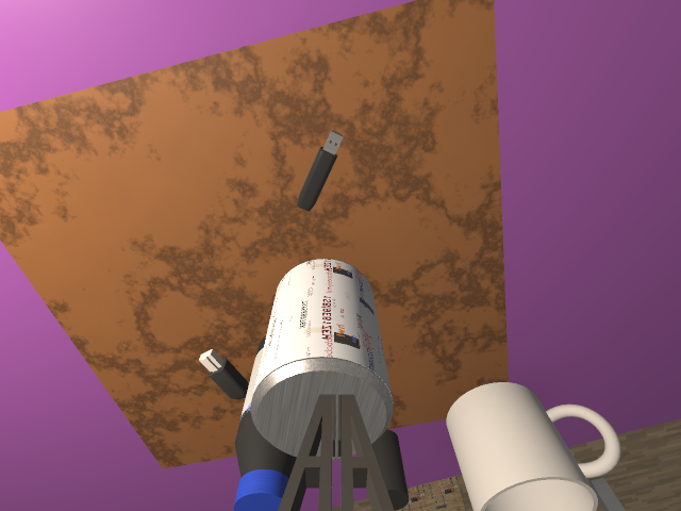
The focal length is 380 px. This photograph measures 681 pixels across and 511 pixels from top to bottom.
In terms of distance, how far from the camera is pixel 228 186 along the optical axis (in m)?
0.252

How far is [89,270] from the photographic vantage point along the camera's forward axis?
278mm

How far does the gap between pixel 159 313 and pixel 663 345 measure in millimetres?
418

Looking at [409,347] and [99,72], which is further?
[409,347]

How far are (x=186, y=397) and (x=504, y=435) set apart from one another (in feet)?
0.871

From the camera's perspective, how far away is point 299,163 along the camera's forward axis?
0.246 metres

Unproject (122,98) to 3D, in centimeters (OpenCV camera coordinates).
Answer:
(-12.8, -9.2, 22.6)

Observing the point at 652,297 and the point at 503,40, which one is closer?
the point at 503,40

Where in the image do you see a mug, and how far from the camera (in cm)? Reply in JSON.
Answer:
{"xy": [524, 451], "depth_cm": 28.1}

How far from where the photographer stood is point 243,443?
0.228 metres

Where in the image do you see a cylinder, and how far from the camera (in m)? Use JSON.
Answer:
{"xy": [392, 467], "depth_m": 0.330}

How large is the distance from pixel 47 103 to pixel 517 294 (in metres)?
0.341

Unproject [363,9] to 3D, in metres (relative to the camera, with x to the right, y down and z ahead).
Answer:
(0.013, -0.135, 0.211)

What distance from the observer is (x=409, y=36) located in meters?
0.215

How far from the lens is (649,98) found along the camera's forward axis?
0.236 m

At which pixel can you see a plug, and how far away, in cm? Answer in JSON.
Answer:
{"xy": [319, 171], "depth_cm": 23.8}

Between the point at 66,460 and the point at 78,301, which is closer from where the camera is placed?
the point at 78,301

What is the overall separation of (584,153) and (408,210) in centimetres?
11.9

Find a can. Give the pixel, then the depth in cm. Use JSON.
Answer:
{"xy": [320, 353], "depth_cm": 18.6}

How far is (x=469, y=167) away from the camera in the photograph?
25.0 cm

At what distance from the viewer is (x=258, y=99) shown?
0.228 m
